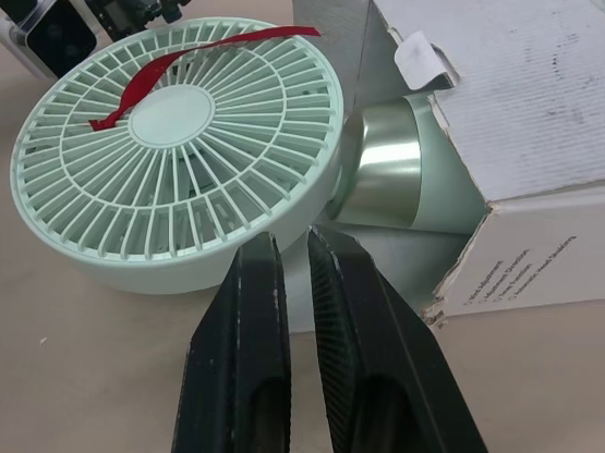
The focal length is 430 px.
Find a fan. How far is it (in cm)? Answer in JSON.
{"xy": [224, 158], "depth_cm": 16.7}
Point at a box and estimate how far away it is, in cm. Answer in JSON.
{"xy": [501, 27], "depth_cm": 19.1}
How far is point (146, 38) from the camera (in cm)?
21.8
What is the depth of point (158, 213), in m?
0.158
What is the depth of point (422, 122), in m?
0.176
